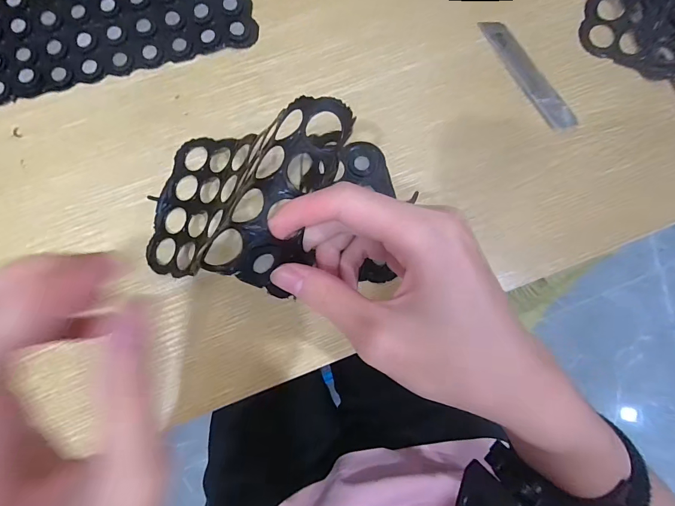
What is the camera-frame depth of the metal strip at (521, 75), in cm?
27.5
